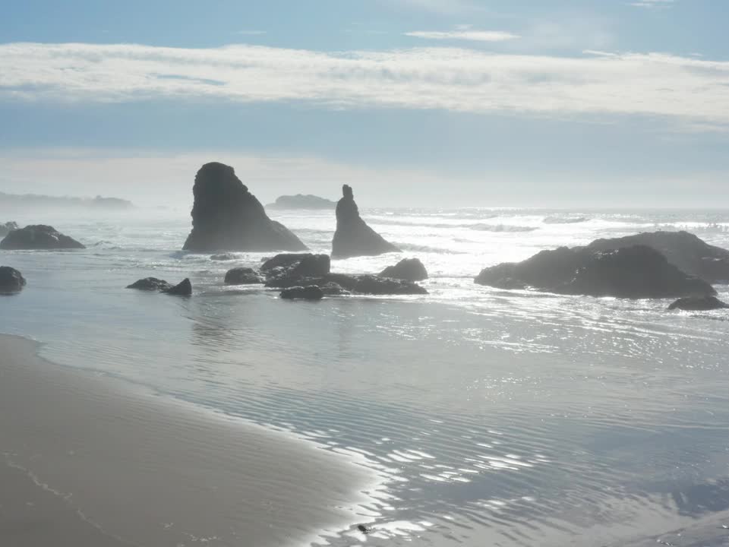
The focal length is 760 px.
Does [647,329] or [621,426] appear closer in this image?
[621,426]

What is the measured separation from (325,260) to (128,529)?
27.5m

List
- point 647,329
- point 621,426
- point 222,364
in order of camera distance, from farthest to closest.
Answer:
point 647,329 > point 222,364 > point 621,426

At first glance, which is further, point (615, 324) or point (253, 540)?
point (615, 324)

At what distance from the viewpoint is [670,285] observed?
95.3 feet

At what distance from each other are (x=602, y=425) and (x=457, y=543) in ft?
15.7

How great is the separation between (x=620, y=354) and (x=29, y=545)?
44.7 feet

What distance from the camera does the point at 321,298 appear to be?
28.1 m

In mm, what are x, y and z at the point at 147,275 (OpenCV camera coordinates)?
(-10777, 96, 37233)

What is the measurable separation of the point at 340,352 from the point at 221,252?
4453 cm

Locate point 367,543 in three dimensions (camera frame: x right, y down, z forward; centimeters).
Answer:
(3, 237, 667)

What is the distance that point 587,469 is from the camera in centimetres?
880

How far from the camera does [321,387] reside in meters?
12.7

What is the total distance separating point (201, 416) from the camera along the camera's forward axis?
1052cm

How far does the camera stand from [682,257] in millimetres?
36691

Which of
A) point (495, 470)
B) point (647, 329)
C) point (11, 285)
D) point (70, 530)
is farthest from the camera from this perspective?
point (11, 285)

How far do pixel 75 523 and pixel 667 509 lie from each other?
5685 millimetres

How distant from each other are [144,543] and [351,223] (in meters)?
49.5

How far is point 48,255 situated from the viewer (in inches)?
2032

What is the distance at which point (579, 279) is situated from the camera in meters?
30.6

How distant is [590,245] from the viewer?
3543cm

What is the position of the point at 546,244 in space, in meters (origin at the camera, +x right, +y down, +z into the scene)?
(17.07, -2.75, 72.30)
